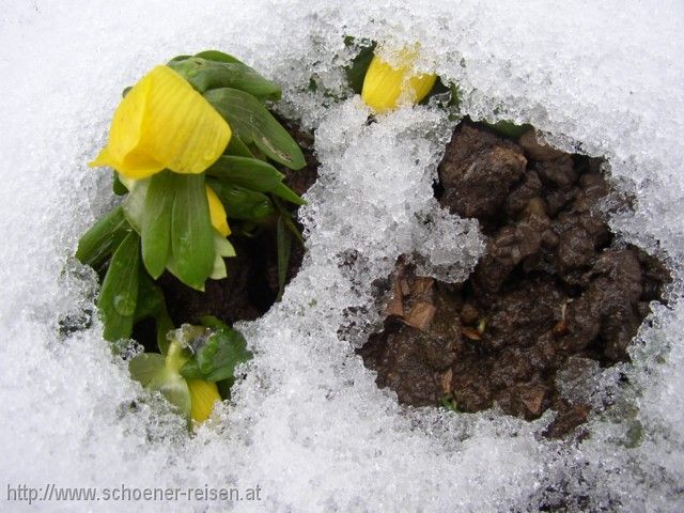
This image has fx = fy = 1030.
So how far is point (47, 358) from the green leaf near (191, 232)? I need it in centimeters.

3 cm.

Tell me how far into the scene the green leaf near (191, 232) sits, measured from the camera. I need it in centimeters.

17 cm.

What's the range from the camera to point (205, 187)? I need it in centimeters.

17 cm.

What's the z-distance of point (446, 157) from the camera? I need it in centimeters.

19 cm.

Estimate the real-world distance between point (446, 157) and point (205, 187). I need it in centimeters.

5 cm.

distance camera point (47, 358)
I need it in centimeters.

17 cm.

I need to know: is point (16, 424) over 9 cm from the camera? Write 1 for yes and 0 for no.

1

